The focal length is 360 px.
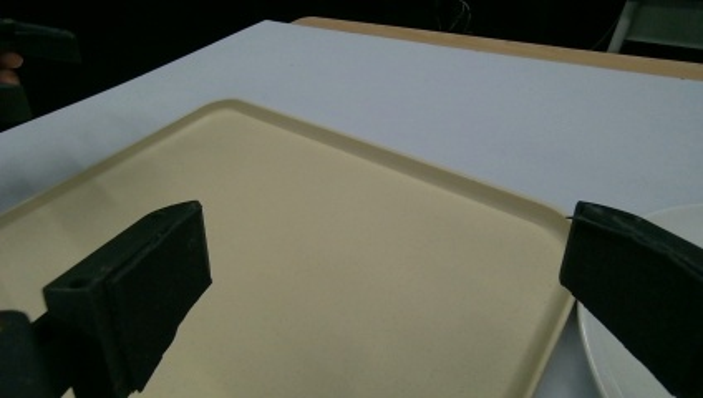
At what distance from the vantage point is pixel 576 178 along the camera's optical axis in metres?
0.258

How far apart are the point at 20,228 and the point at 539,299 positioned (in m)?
0.385

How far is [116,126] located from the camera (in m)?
0.416

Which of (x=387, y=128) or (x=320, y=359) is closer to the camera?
(x=320, y=359)

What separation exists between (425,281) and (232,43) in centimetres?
52.2

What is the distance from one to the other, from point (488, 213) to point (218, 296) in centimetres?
18.0

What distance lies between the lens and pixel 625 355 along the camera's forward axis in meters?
0.158

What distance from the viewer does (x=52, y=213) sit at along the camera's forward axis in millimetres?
302

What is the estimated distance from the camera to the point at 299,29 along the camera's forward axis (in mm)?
582

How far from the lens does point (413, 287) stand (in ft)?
0.676

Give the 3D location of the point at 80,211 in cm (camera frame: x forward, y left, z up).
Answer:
(30.0, 22.7, -1.1)

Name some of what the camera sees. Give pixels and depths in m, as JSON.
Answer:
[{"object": "tray", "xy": [332, 249], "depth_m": 0.235}, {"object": "plate", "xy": [612, 355], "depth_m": 0.155}]

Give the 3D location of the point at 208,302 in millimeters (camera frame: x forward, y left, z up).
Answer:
(217, 86, -63)

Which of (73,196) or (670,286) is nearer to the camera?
(670,286)

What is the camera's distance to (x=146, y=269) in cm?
6.4

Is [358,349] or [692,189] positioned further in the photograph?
[692,189]

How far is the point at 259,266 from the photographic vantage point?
0.234m

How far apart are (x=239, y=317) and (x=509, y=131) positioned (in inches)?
10.17
